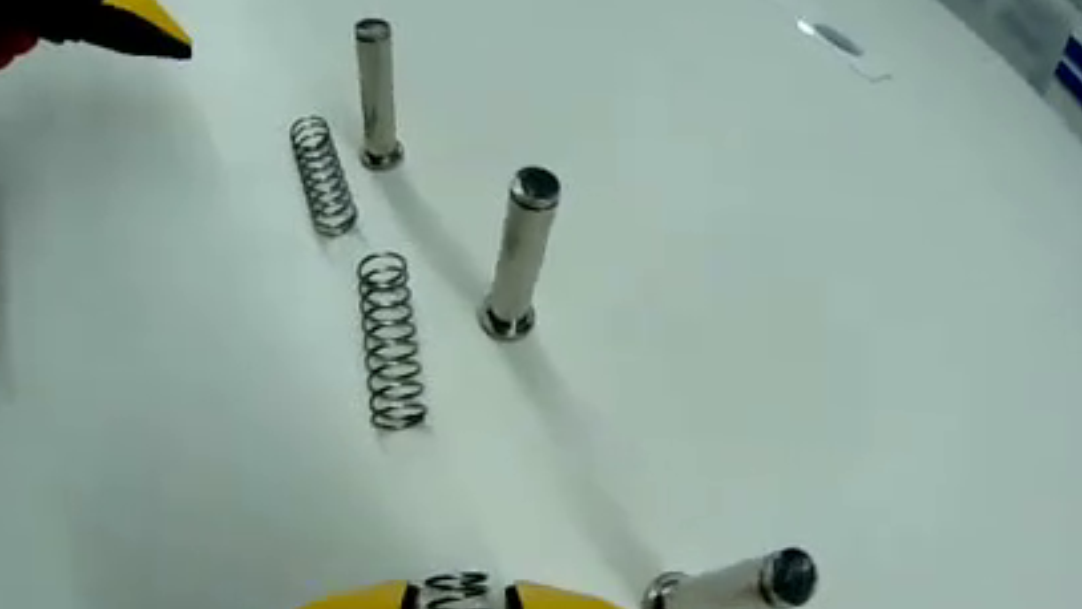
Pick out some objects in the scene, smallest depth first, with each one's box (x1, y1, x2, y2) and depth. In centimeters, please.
1. silver metal pin: [481, 168, 561, 340]; 12.1 cm
2. silver metal pin: [356, 19, 404, 170]; 19.7 cm

